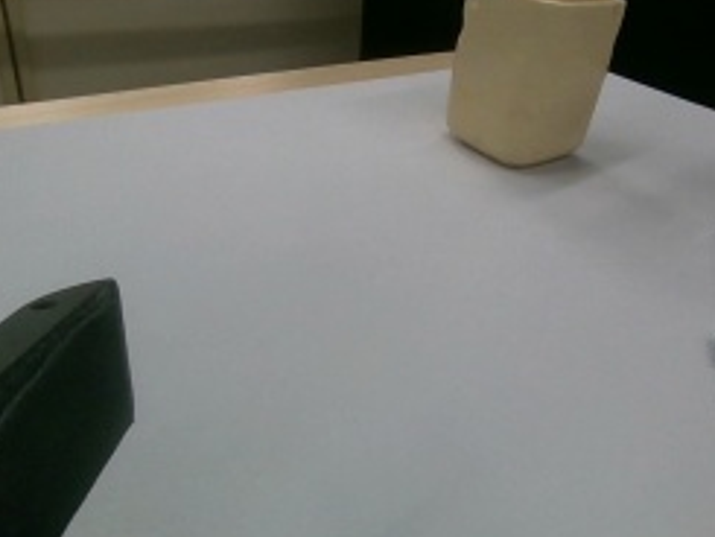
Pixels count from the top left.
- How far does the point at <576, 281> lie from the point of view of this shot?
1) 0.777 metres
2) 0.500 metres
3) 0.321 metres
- 3)
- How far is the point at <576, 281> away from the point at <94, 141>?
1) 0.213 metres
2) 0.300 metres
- 2)
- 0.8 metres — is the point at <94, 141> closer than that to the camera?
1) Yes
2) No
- 1)
